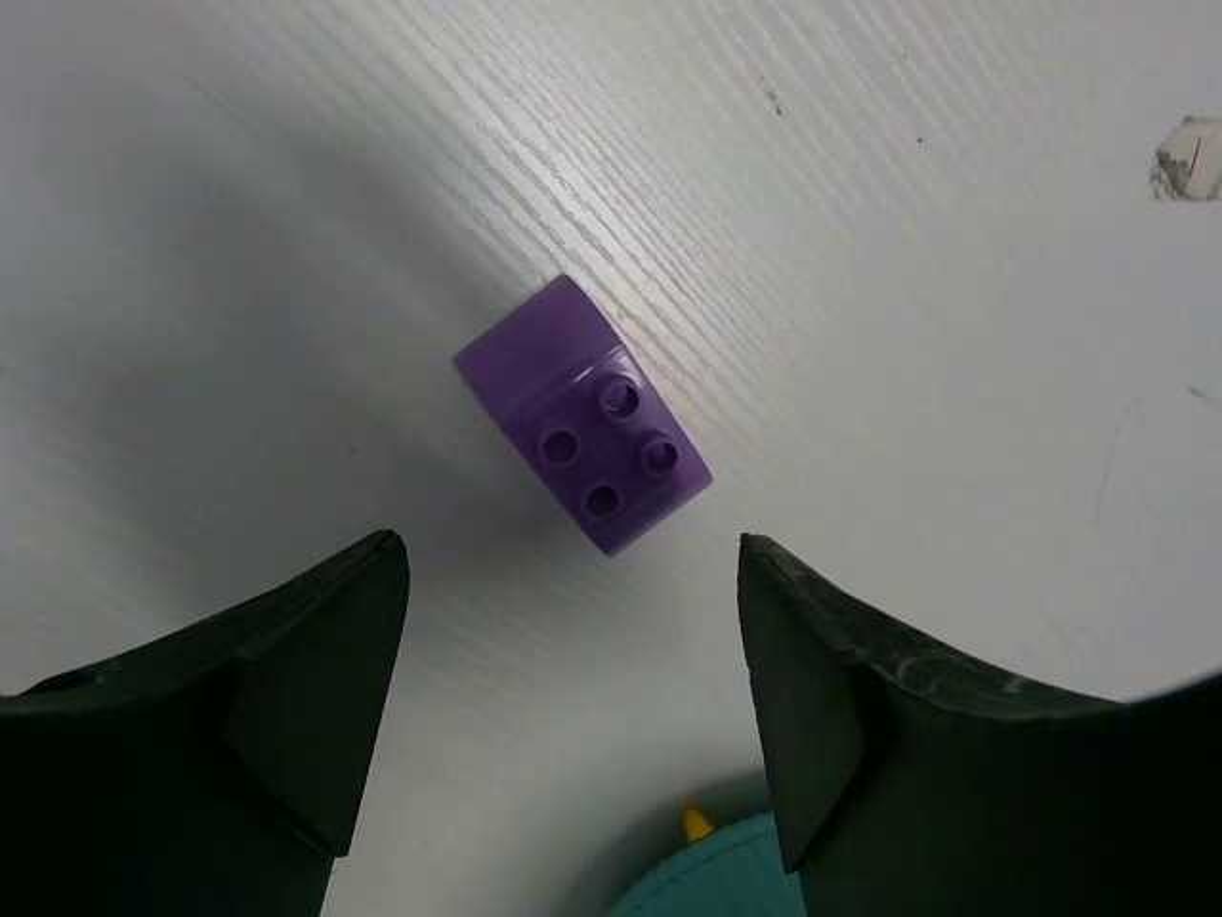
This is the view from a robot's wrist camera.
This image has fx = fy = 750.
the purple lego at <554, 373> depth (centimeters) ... 15.9
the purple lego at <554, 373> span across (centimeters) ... 3.1
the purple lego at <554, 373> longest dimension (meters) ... 0.058
